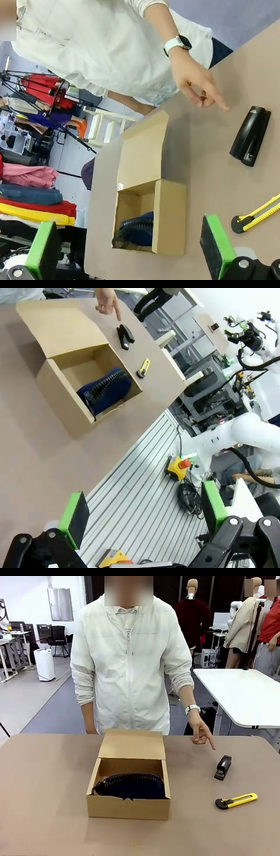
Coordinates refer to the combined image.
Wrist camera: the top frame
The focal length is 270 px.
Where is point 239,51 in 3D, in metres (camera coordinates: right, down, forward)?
(0.252, -0.222, 0.632)

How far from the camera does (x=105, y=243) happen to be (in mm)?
1009

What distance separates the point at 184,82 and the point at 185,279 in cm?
45.6

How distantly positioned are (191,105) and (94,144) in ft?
7.395

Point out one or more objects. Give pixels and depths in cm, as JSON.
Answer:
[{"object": "box", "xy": [167, 215], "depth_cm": 63.0}]

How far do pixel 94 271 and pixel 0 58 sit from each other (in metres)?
5.415

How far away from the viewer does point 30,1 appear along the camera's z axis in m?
0.626

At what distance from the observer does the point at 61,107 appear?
440.9 centimetres

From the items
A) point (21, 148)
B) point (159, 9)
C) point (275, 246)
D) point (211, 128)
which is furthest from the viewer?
point (21, 148)

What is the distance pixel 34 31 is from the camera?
0.692 m

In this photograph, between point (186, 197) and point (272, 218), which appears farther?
point (186, 197)

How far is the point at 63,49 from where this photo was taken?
0.744m

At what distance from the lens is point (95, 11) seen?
0.672 m

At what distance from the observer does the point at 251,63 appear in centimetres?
58.5

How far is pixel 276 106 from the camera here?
500 mm

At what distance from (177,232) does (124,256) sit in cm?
32.1

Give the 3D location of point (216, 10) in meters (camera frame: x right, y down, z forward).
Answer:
(0.639, -1.064, 1.998)

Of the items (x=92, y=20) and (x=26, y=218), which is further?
(x=26, y=218)
